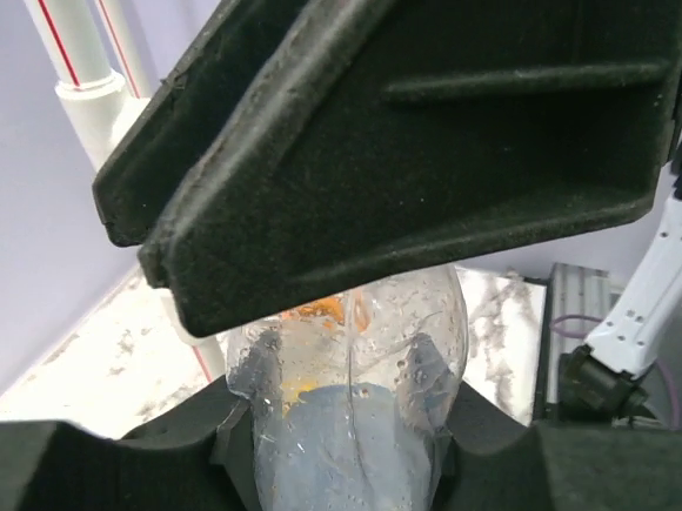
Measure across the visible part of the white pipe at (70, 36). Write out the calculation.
True size: about 2.4 cm
Endpoints: (46, 46), (95, 26)
Size in the image = sqrt((95 - 46)^2 + (46 - 26)^2) = 53 px
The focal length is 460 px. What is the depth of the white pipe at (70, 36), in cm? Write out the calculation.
Depth = focal length * true size / size in the image = 460 * 2.4 / 53 = 20.8 cm
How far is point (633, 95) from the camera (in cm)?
7.2
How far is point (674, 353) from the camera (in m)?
0.691
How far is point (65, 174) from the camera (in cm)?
69.1
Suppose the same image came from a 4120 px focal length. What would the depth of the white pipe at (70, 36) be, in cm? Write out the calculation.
Depth = focal length * true size / size in the image = 4120 * 2.4 / 53 = 186.6 cm
